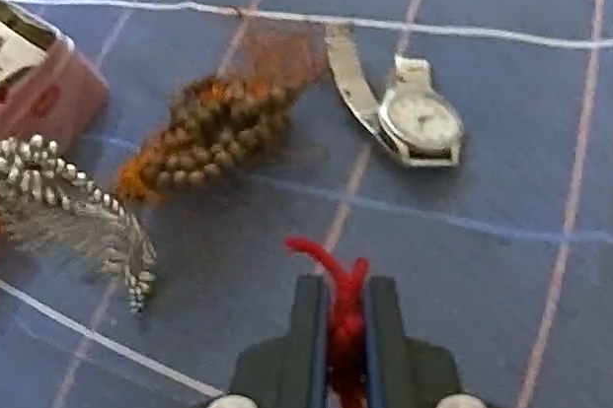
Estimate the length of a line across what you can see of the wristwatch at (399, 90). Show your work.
Physical span: about 3.9 cm
Endpoints: (355, 117), (431, 72)
Span in pixels = sqrt((431 - 355)^2 + (117 - 72)^2) = 88 px
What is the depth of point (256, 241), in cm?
24.5
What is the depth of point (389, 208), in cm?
23.7
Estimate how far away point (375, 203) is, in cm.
24.0
